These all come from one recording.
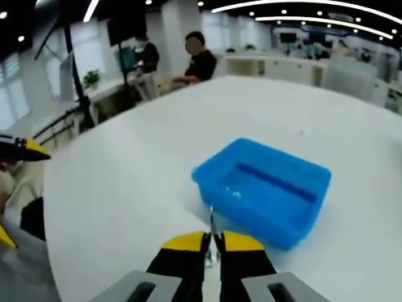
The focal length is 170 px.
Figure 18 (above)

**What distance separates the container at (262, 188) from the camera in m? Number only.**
0.3

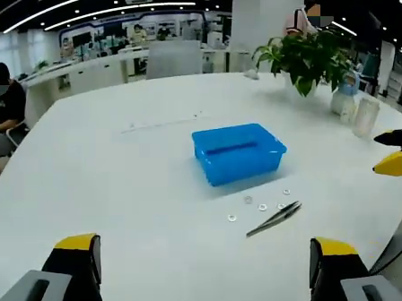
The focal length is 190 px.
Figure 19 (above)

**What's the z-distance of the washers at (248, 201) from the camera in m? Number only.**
0.3

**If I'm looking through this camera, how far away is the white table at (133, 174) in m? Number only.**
0.4

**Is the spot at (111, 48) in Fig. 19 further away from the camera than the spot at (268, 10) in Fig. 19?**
Yes

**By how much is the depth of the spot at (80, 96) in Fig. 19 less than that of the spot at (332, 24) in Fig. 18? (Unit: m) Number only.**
1.9

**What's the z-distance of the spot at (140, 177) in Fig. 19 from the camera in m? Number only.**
0.4

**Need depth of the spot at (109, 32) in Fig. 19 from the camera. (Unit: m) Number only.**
3.8

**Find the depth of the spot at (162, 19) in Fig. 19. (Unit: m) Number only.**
4.1

